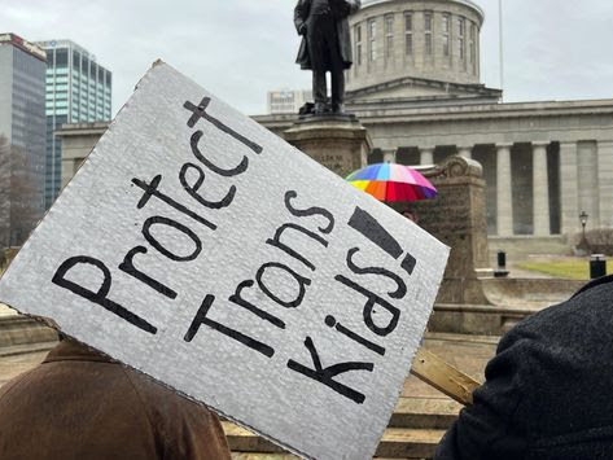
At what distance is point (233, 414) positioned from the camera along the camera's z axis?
1.44 metres

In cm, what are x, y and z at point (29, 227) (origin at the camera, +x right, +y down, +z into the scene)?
(-2569, -24, 5945)

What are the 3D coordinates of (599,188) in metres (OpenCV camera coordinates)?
(28.47, -4.03, 59.59)

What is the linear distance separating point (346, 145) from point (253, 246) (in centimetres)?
950

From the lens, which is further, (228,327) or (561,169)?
(561,169)

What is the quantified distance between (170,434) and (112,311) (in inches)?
21.1

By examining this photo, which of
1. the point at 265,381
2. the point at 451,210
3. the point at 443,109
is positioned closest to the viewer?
the point at 265,381

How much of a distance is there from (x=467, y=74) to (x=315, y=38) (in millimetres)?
66884

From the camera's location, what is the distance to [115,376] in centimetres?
183

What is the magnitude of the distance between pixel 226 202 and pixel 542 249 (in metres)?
56.7

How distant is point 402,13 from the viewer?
7310 centimetres

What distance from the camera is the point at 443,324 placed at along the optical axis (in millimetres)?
10075

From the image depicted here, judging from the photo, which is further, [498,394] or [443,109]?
[443,109]

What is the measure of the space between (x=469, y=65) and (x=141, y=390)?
77.4 meters

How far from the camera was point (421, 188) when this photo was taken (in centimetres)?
910

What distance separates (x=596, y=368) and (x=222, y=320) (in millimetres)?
848

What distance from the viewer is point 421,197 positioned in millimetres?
9139

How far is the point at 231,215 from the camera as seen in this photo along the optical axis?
1.69m

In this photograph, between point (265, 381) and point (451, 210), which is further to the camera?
point (451, 210)

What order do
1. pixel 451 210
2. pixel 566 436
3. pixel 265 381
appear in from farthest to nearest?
pixel 451 210 → pixel 265 381 → pixel 566 436

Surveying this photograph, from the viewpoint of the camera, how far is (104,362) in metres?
1.87

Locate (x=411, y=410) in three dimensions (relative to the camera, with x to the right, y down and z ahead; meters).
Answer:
(0.89, 1.52, 5.25)

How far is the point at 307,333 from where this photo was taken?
1.57 metres
